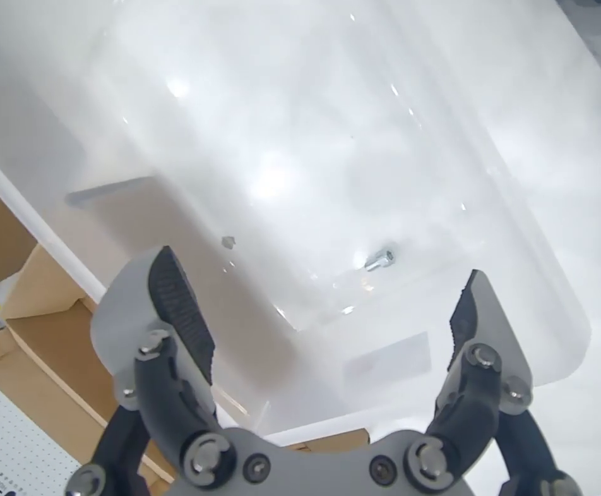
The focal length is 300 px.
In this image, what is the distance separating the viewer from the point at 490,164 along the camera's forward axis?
17.8 centimetres

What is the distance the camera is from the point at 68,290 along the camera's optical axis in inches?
12.38

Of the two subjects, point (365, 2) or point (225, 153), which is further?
point (225, 153)

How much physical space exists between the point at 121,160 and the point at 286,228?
0.13 m

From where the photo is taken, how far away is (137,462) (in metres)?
0.07

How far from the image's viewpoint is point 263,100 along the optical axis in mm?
195

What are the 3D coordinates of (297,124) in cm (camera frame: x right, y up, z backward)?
(-0.2, 7.9, -19.6)

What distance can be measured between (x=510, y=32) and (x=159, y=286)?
20.9 cm

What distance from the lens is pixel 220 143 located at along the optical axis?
8.47 inches

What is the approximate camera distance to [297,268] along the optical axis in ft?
0.80

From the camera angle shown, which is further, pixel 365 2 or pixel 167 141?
pixel 167 141

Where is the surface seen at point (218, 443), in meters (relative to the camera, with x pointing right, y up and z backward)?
(-0.017, -0.040, -0.059)

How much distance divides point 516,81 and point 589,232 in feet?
0.35

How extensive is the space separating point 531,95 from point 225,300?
0.776 feet

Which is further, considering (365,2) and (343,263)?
(343,263)

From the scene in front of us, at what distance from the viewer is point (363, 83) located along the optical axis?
0.18 m

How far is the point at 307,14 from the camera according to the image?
0.17m

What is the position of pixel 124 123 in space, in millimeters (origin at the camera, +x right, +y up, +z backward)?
(-134, 94, -228)

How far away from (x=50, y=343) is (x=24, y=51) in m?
0.28

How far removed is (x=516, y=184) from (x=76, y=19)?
1.022ft

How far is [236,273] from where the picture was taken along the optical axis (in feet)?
0.83
